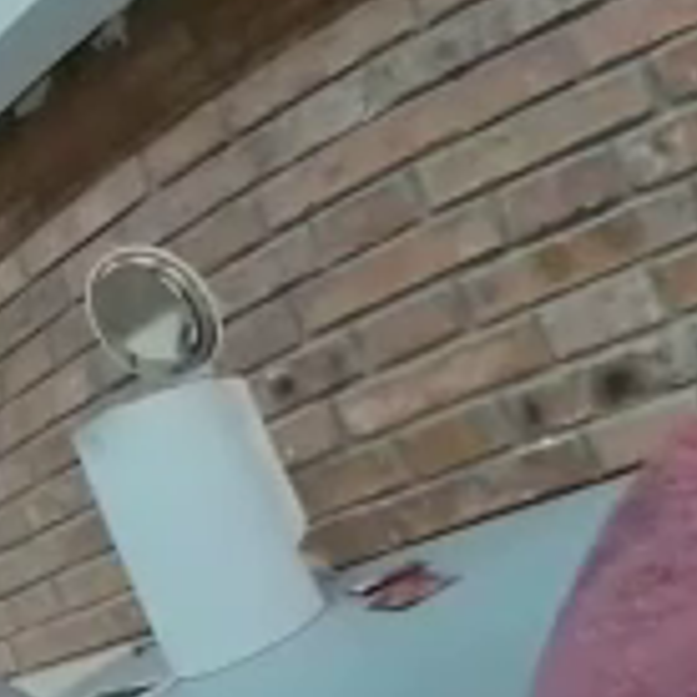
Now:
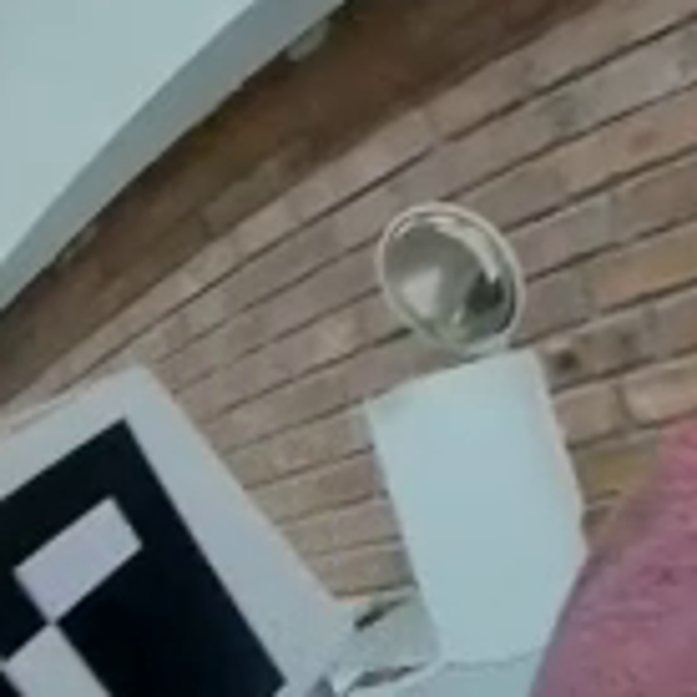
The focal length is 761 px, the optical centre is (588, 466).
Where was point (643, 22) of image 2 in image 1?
[331, 61]
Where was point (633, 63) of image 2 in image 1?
[323, 99]
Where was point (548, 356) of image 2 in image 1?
[262, 382]
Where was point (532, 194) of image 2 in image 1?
[239, 230]
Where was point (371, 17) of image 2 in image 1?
[88, 71]
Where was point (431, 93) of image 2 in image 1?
[145, 141]
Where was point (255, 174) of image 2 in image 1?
out of view
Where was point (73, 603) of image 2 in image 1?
out of view
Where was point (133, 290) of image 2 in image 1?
out of view
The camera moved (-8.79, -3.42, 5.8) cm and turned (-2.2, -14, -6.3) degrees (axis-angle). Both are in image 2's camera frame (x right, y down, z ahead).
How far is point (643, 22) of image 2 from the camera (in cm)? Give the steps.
Same point in image 1: (331, 61)
Lens distortion: too large to triangulate
Depth by eye ≈ 63.7 cm
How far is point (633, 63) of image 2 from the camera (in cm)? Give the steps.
Same point in image 1: (323, 99)
Lens distortion: too large to triangulate
Depth by eye ≈ 65.0 cm
